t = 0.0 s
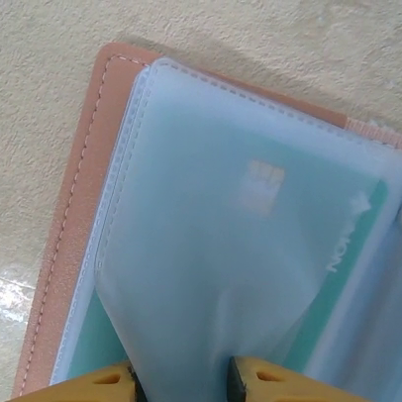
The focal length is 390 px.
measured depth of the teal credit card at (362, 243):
8.8 cm
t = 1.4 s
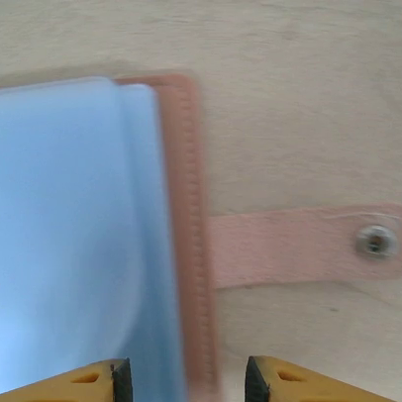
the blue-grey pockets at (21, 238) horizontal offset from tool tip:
4.5 cm to the left
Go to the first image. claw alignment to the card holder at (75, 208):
3.0 cm to the left, 3.4 cm up
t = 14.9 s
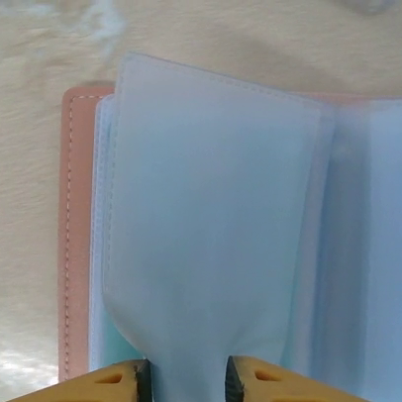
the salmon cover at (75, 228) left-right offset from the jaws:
3.6 cm to the left
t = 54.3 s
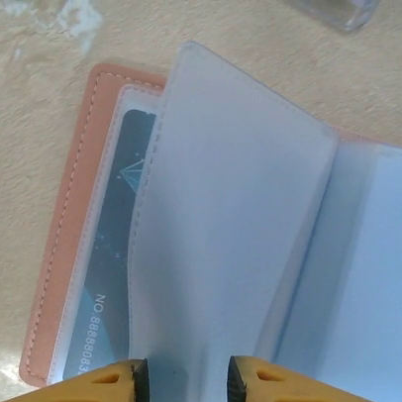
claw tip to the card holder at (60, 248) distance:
6.0 cm
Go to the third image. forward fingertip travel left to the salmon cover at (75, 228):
4.1 cm
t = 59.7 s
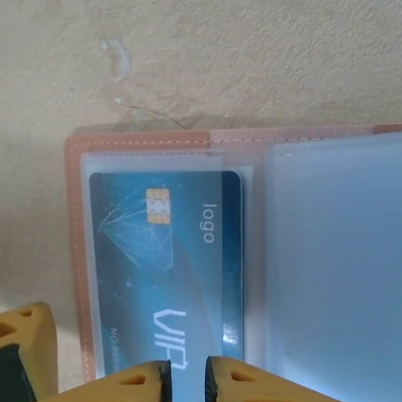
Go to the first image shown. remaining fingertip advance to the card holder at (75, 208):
2.4 cm
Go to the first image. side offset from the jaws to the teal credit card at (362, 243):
3.9 cm to the right
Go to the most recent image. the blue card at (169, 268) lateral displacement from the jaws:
0.7 cm to the left
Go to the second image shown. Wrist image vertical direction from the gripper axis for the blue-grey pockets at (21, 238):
up
